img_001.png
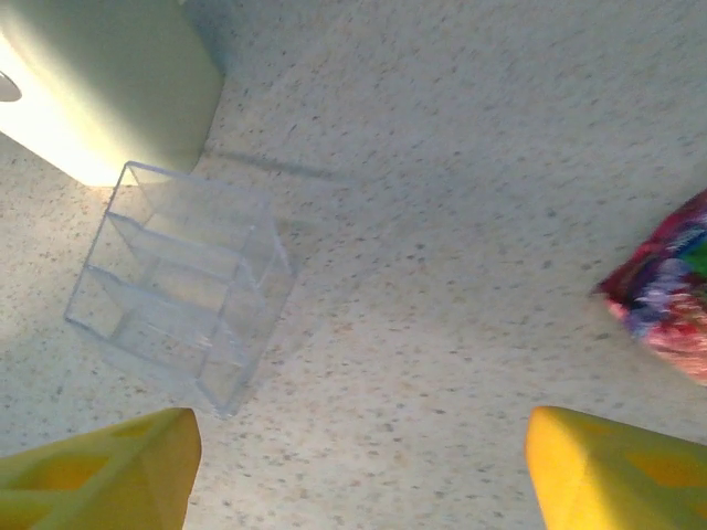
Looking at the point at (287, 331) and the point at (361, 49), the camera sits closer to the point at (287, 331).
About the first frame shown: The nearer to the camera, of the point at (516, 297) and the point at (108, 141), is the point at (516, 297).
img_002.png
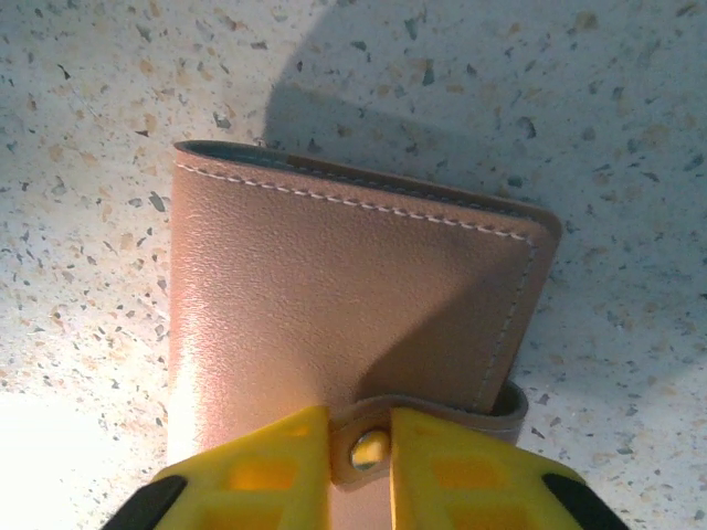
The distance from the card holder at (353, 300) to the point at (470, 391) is 1.2 inches.
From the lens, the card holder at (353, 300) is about 3.2 inches away.
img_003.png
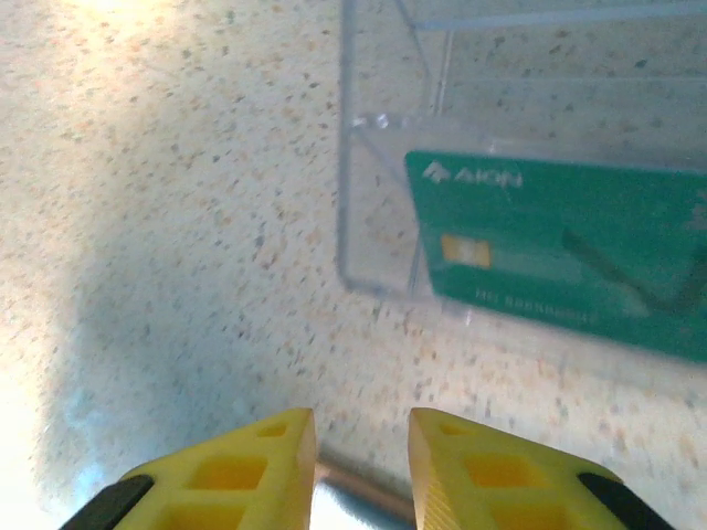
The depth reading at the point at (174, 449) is 8.1 inches.
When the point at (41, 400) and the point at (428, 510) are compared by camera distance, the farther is the point at (41, 400).
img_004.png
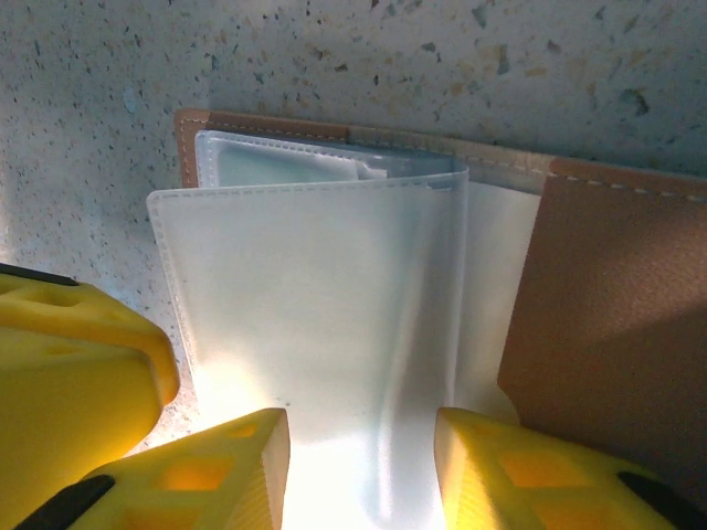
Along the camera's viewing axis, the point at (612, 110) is 2.6 inches out.
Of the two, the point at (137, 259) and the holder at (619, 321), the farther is the point at (137, 259).
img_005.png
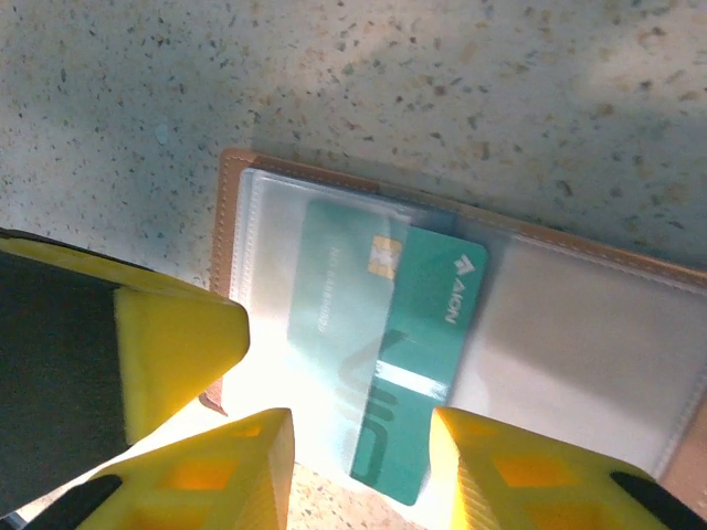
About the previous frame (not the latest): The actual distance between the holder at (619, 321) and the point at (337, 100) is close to 2.8 inches.
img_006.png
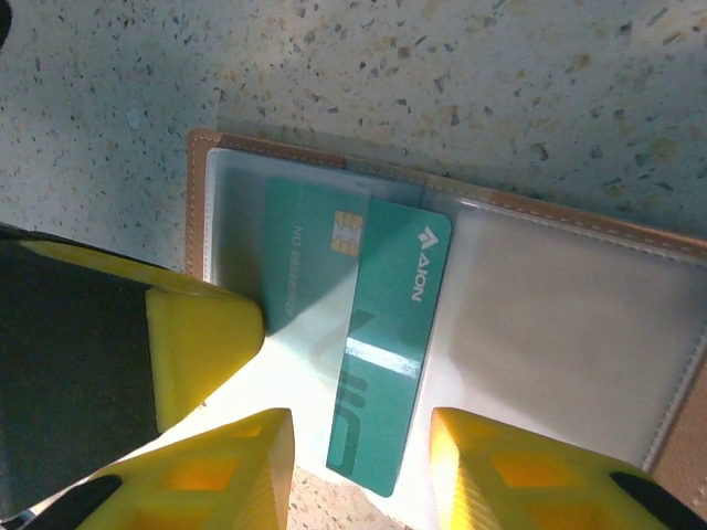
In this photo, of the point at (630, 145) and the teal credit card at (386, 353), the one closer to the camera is the point at (630, 145).
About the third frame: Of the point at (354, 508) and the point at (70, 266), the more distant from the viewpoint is the point at (70, 266).
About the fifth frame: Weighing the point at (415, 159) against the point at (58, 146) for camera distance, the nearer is the point at (415, 159).
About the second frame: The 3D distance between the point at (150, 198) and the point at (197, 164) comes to 1.4 inches.
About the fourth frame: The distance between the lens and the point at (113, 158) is 6.3 inches.
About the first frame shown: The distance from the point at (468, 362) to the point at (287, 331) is 4.2 inches.
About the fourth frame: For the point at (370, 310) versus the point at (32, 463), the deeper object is the point at (370, 310).
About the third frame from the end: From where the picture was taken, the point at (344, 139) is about 3.8 inches away.
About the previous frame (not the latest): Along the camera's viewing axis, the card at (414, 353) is 4.8 inches out.
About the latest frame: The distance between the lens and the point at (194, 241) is 6.1 inches.
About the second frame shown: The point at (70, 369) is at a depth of 5.1 inches.
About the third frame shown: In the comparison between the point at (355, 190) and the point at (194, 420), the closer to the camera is the point at (355, 190).
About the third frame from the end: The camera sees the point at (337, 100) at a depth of 3.8 inches.
